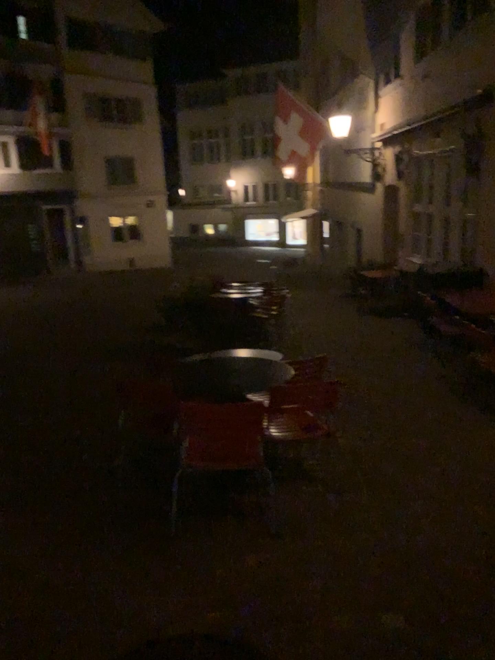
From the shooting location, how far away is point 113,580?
249cm

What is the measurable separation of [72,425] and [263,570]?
7.96ft

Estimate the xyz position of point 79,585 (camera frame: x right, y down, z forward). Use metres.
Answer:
(-0.74, 1.17, 2.46)

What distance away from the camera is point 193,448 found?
2.99m

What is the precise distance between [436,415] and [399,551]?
2.04 metres

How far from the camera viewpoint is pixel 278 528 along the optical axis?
292cm

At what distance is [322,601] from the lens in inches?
92.2

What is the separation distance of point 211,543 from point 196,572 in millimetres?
247

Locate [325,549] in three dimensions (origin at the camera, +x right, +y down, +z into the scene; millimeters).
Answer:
(387, 1116, 2725)

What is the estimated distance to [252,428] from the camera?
117 inches

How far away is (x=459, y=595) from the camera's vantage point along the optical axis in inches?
92.7

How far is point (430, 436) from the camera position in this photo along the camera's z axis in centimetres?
411

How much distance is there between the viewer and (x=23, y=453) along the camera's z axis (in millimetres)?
3920

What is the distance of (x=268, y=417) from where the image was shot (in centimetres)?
316

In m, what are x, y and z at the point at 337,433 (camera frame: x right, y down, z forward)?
(0.70, 0.85, 4.26)

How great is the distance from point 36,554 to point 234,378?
4.39ft
